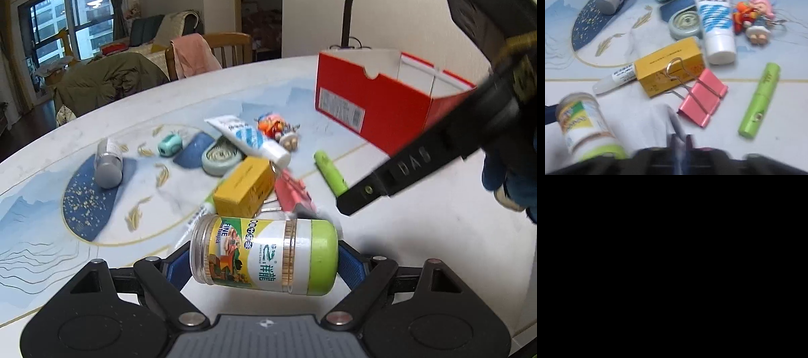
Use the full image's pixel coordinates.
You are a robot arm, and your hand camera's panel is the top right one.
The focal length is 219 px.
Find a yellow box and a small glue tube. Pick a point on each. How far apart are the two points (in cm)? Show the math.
Yellow box: at (673, 71), depth ≈ 22.2 cm
Small glue tube: at (616, 80), depth ≈ 24.9 cm
Gap in the image plane ≈ 7.0 cm
Depth gap = 24.9 − 22.2 = 2.7 cm
Distance = √(gap in the image plane² + depth gap²) = √(7.0² + 2.7²) = 7.5 cm
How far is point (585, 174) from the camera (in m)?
0.075
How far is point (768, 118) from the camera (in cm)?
20.2
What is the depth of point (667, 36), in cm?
28.4
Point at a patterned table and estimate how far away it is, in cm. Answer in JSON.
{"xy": [803, 122], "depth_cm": 19.1}
